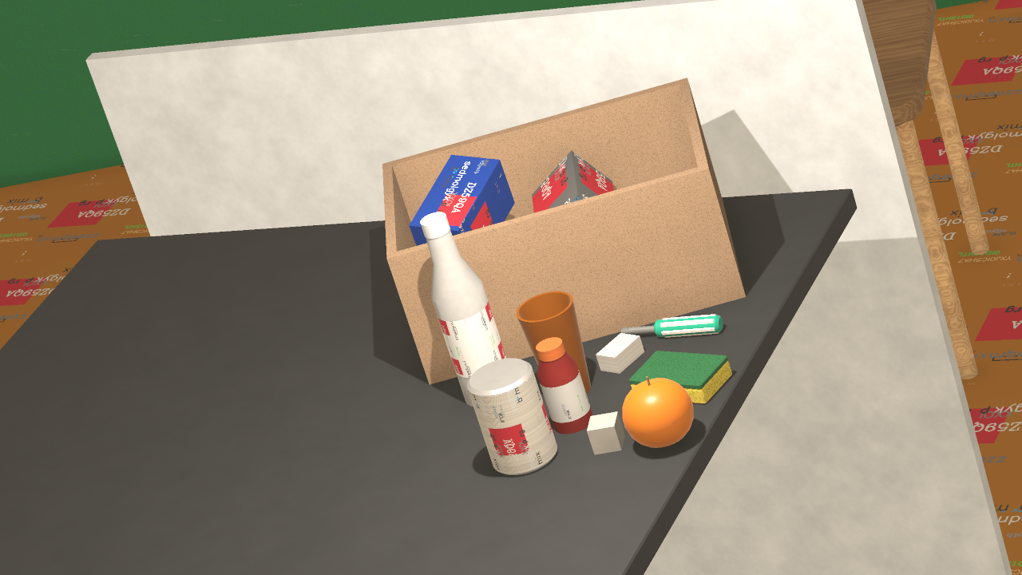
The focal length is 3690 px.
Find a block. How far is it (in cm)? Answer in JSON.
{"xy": [606, 433], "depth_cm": 400.9}
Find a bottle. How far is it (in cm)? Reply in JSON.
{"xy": [460, 304], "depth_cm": 413.0}
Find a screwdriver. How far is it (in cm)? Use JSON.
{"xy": [681, 326], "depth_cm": 419.3}
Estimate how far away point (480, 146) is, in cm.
441.7
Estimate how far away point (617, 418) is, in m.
4.024
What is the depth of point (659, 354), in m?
4.128
